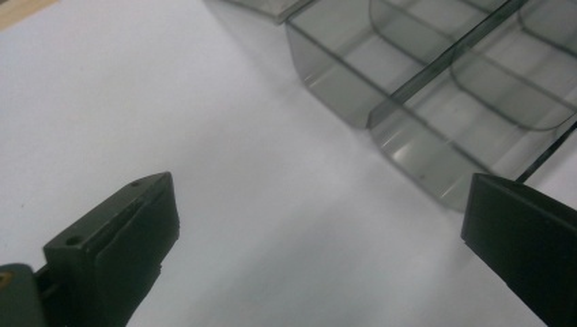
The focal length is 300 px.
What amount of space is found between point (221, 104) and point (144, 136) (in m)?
0.051

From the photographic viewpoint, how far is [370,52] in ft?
0.606

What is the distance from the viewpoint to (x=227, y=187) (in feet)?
0.523

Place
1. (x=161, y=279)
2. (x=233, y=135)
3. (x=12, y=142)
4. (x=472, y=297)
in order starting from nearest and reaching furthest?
(x=472, y=297) < (x=161, y=279) < (x=233, y=135) < (x=12, y=142)

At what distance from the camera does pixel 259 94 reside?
184 mm

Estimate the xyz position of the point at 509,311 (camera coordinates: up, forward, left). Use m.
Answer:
(-0.060, 0.118, -0.089)

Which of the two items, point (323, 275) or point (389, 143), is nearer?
point (323, 275)

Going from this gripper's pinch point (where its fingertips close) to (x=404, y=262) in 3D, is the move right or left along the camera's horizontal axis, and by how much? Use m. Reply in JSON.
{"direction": "right", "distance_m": 0.042}

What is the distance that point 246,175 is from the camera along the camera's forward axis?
6.34 inches

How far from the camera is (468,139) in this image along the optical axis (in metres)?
0.151

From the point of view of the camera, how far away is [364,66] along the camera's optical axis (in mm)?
181

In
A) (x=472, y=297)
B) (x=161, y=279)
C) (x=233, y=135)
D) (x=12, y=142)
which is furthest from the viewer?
(x=12, y=142)

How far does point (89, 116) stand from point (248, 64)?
11.2cm

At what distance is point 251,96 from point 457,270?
0.143 metres

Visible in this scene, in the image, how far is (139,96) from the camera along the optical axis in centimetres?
19.7

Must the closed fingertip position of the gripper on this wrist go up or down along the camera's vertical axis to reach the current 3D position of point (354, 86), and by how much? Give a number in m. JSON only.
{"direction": "up", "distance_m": 0.042}

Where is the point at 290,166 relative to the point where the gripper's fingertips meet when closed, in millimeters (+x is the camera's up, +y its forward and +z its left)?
(6, 46, 9)

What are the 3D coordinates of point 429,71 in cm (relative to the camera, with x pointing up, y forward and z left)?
(4.7, 15.1, -7.2)

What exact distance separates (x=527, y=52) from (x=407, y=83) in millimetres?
87

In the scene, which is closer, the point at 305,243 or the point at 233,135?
the point at 305,243

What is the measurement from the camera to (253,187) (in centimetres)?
15.7

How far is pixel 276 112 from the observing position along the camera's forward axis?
6.93 inches

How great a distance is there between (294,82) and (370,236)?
10.2 centimetres

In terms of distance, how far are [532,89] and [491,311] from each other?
0.118 metres

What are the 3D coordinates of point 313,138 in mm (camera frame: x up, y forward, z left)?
(14, 165, -14)

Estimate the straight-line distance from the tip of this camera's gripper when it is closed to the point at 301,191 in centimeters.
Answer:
4.0

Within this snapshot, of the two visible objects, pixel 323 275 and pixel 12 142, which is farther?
pixel 12 142
